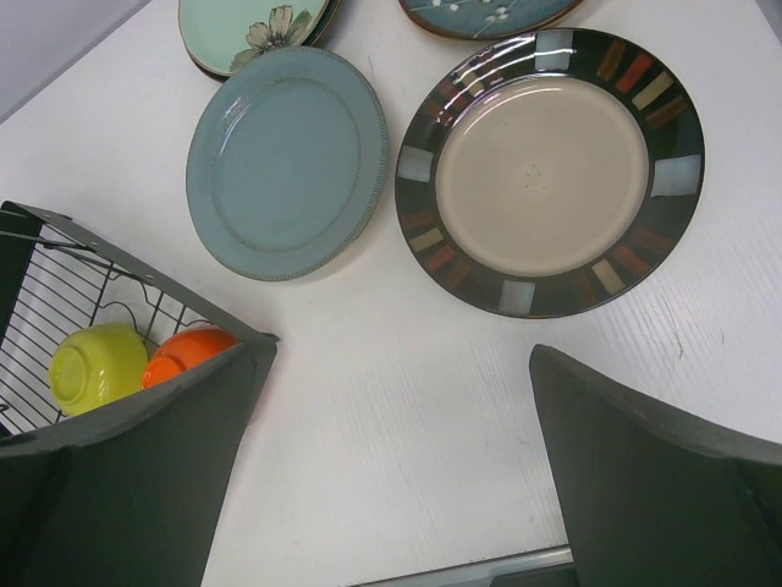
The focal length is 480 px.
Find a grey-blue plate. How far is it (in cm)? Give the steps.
Position in the image: (286, 162)
Opposite edges: (251, 276), (323, 50)
Size in pixels = sqrt((323 - 251)^2 + (276 - 50)^2) = 237 px
Real size ≈ 21.9 cm
Distance from the camera = focal length * real size / size in pixels = 480 * 21.9 / 237 = 44.4 cm
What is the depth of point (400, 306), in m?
0.43
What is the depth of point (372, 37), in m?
0.46
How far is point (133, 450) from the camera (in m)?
0.08
